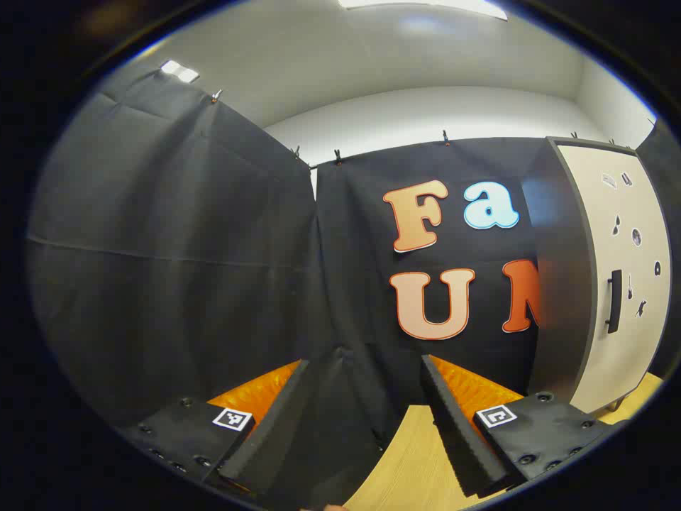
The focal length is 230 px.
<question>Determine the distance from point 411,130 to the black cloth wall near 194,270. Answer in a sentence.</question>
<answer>The distance is about 171.2 centimeters.</answer>
